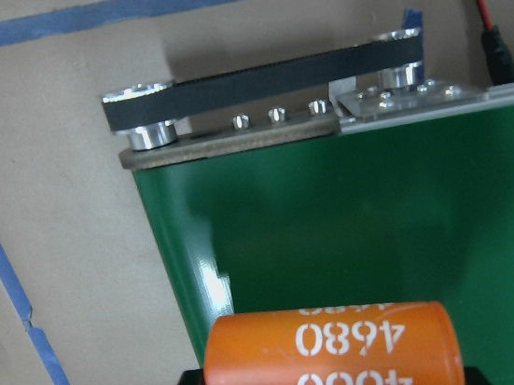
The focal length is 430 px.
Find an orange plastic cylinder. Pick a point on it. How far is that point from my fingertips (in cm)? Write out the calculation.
Where the fingertips would meet: at (327, 380), depth ~ 16.0 cm
Orange plastic cylinder: at (364, 373), depth ~ 12.9 cm
Forward = object depth - fingertip depth = 12.9 - 16.0 = -3.1 cm
Right of the fingertips ~ 0.9 cm
Down from the fingertips ~ -1.3 cm
Distance = sqrt(forward**2 + right**2 + down**2) = sqrt((-3.1)**2 + 0.9**2 + (-1.3)**2) = 3.5 cm
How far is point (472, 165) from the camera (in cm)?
15.7
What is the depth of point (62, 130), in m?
0.217
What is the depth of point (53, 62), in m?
0.204
